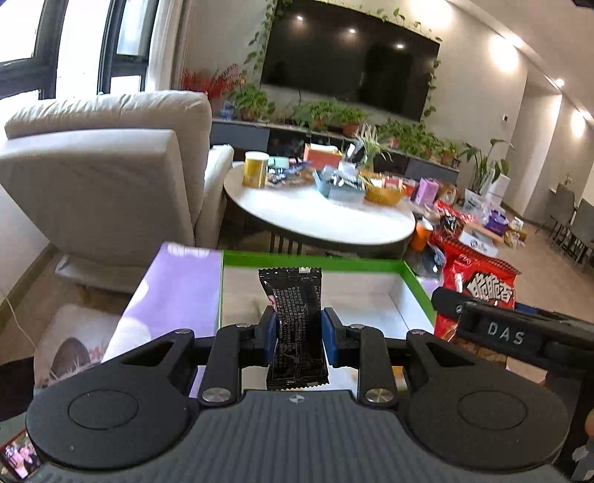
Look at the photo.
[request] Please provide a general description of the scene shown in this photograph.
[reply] The photograph shows a bright indoor living area with a pale armchair beside the windows, a light-topped round table covered with assorted items, and a large wall-mounted screen above a row of potted plants. In the foreground, a dark robotic gripper holds a small packet in front of an open box with a green rim. Further seating is visible in the background on the right.
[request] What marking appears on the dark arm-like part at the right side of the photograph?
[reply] The part bears light-coloured lettering that includes the letters "DAS".
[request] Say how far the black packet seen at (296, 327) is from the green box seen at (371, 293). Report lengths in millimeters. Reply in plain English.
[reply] approx 312 mm
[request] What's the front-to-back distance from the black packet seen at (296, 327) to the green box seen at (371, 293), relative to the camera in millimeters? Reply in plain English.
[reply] Depth difference is 288 mm.
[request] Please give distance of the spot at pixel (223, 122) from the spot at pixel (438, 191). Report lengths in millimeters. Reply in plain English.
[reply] 2073 mm
